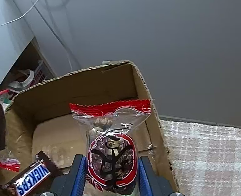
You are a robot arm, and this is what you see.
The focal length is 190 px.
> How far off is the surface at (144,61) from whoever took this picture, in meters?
about 0.664 meters
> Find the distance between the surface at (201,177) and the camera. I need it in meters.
about 0.174 meters
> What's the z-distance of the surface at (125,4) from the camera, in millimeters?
about 502 millimeters
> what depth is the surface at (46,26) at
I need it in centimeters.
about 64.2 centimeters
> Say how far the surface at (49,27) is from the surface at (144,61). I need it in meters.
about 0.375 meters
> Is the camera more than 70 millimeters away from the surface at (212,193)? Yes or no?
yes
